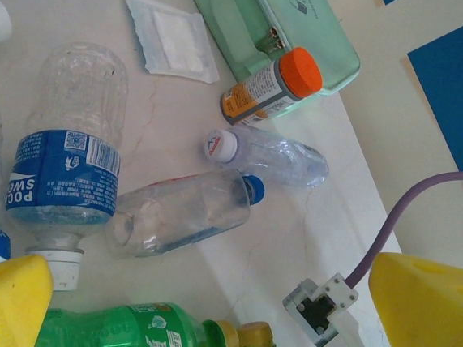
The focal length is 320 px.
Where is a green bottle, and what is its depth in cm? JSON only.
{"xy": [163, 324], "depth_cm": 19.3}
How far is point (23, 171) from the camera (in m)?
0.178
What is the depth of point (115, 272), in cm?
23.9
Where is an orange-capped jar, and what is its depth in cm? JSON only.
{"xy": [290, 79], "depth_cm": 32.1}
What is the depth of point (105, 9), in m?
0.319
